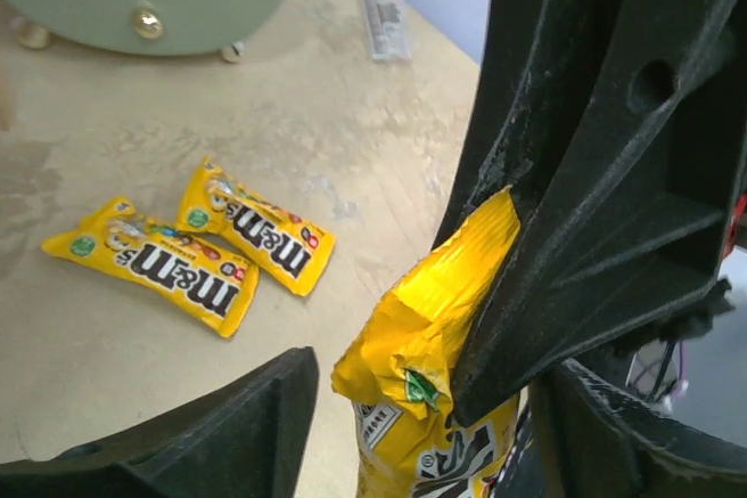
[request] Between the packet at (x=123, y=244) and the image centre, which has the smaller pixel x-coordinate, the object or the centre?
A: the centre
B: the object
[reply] B
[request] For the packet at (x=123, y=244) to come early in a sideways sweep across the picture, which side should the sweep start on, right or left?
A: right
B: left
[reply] B
